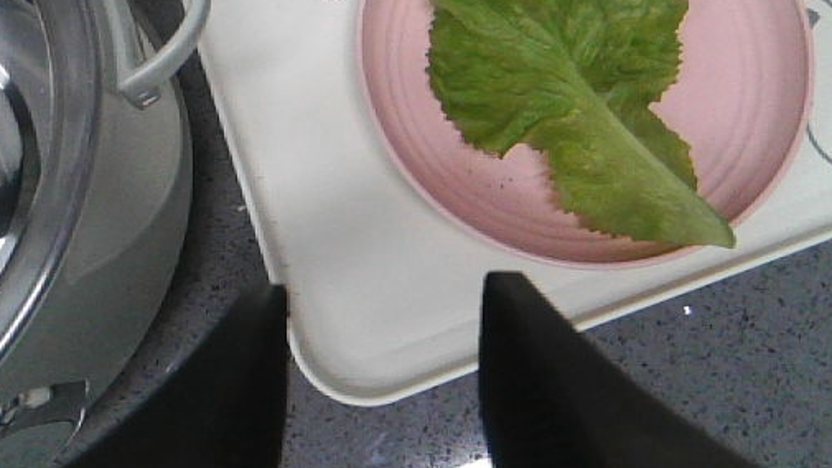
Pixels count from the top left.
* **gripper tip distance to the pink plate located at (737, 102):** 30.3 centimeters
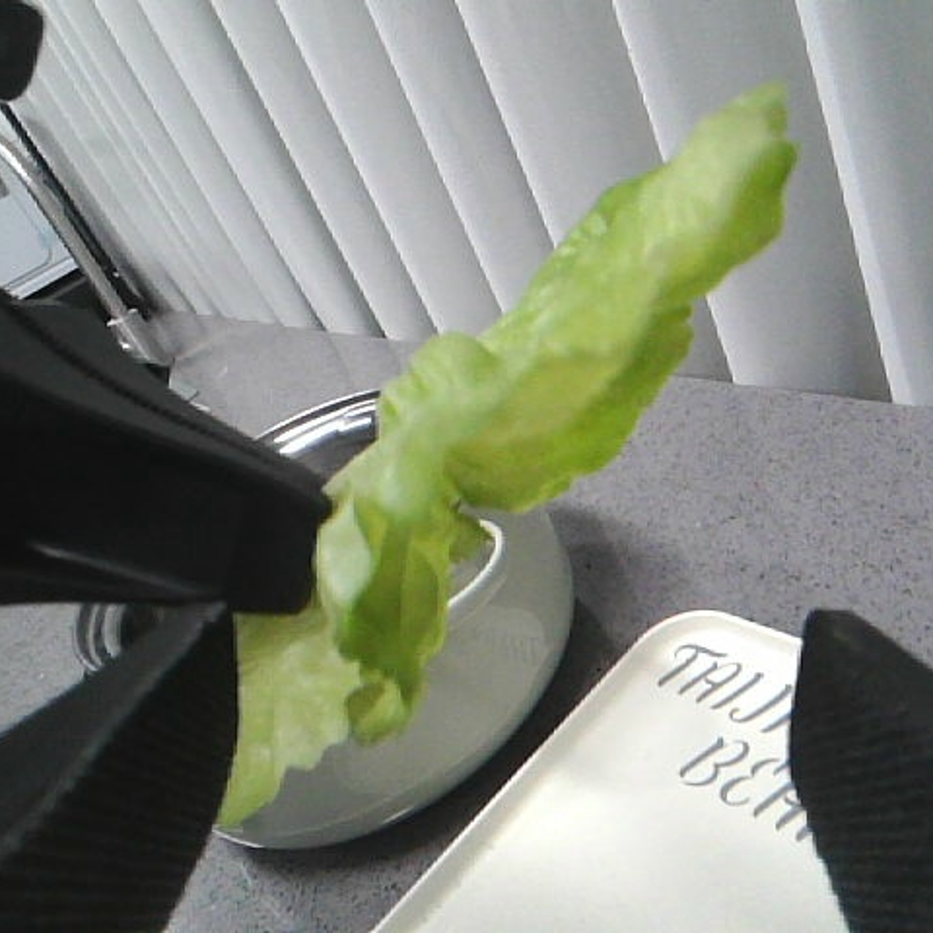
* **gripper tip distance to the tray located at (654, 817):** 33.2 centimeters
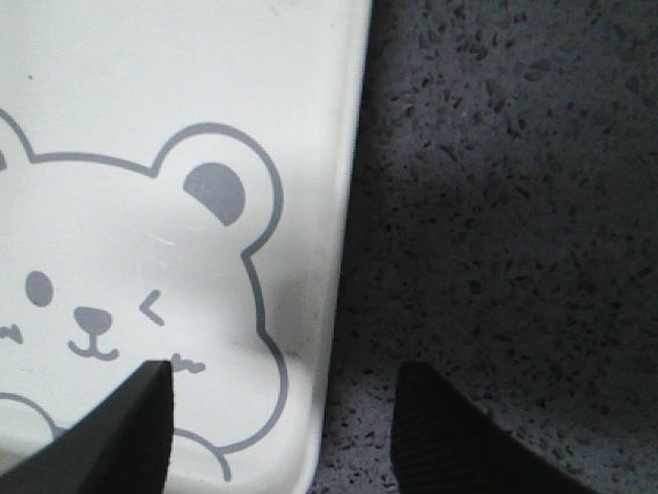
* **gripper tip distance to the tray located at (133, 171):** 7.5 centimeters
